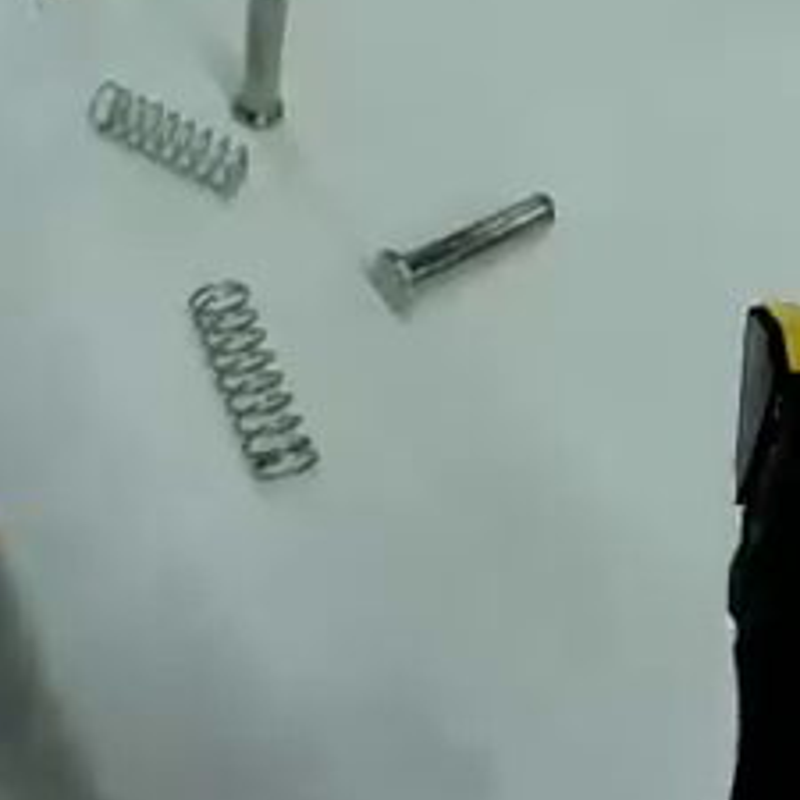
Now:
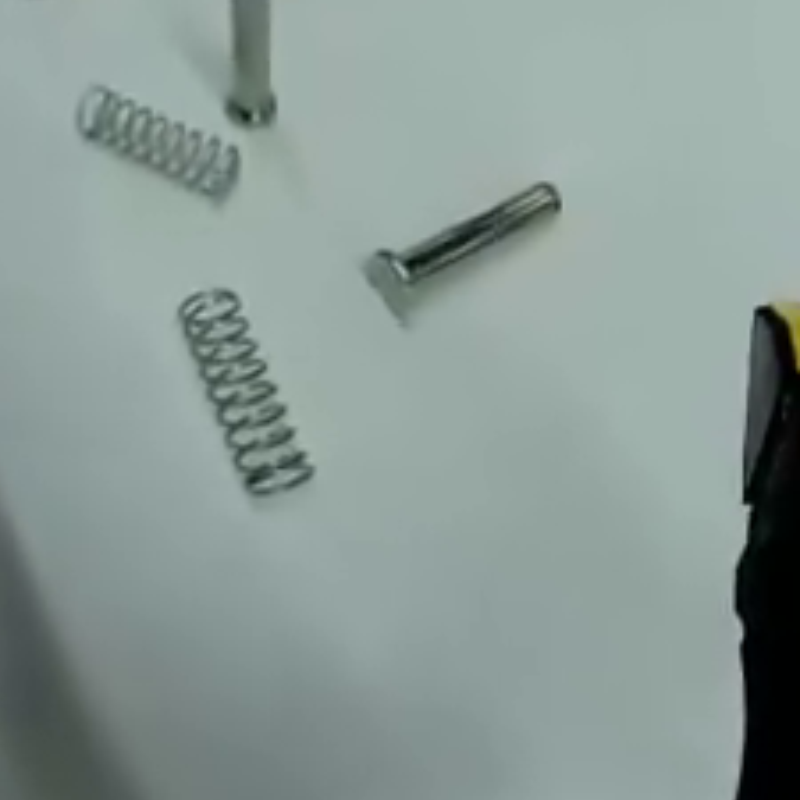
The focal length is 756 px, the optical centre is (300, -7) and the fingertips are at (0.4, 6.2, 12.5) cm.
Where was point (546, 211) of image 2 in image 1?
[541, 221]
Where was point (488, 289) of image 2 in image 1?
[485, 294]
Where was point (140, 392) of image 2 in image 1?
[146, 381]
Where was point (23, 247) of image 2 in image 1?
[33, 239]
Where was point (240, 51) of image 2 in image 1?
[253, 54]
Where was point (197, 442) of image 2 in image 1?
[204, 430]
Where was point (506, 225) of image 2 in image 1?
[503, 233]
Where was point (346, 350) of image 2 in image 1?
[349, 345]
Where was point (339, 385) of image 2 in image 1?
[342, 379]
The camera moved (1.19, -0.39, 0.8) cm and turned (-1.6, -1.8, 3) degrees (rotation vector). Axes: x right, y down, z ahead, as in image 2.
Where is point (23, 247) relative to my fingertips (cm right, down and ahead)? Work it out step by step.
Same point in image 1: (33, 239)
Lens distortion: too large to triangulate
Depth ≈ 19.2 cm
Right of the camera ≈ -7.7 cm
Down from the camera ≈ 7.1 cm
Offset = (right, down, depth) - fingertips = (-7.7, 7.1, 19.2) - (0.4, 6.2, 12.5) = (-8.1, 0.9, 6.7) cm
Between the fingers? no
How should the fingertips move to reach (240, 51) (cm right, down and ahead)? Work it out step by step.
Same point in image 1: (253, 54)
Lens distortion: small
Corrected for the turn = (253, 54) rotated by (1.6, 1.8, -3) degrees = (280, 34)
Disparity in x = 280 - 240 = 40 px
Pixels from centre = 280 - 300 = -20 px
Depth = (focal length × move right - pixels from centre × move ahead) / disparity = (756 × 1.19 - (-20) × 0.8) / 40 = (899.64 - (-16)) / 40 = 915.64 / 40 = 22.9 cm
Right of the camera = (x - centre x) × depth / focal length = (240 - 300) × 22.9 / 756 = -1.8 cm
Down from the camera = (y - centre y) × depth / focal length = (51 - (-7)) × 22.9 / 756 = 1.8 cm
Offset = (right, down, depth) - fingertips = (-1.8, 1.8, 22.9) - (0.4, 6.2, 12.5) = (-2.2, -4.4, 10.4) cm
Between the fingers? no
